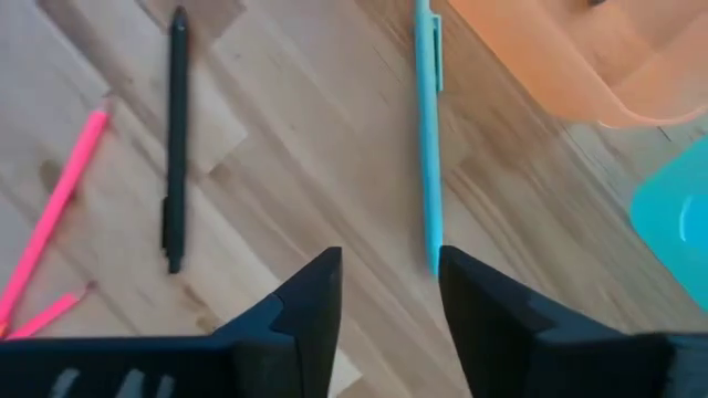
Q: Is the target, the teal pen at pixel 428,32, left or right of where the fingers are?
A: My answer: right.
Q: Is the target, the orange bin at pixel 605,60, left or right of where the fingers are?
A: My answer: right.
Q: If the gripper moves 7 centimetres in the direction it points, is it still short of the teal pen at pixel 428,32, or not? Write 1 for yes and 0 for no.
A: 1
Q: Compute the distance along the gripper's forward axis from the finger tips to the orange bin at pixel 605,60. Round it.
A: Roughly 0.09 metres ahead of the tips.
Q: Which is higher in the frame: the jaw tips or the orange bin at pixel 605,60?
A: The orange bin at pixel 605,60 is higher in the frame.
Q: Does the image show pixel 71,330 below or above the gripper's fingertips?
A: Pixel 71,330 appears below the gripper's fingertips in the image.
